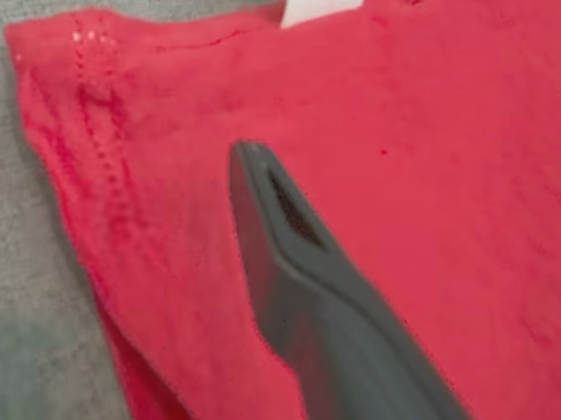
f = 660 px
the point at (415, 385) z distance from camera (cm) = 7.5
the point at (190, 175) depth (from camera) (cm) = 12.3
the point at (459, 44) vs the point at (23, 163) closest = point at (23, 163)
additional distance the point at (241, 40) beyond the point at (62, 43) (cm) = 2.6
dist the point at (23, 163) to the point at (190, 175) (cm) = 3.1
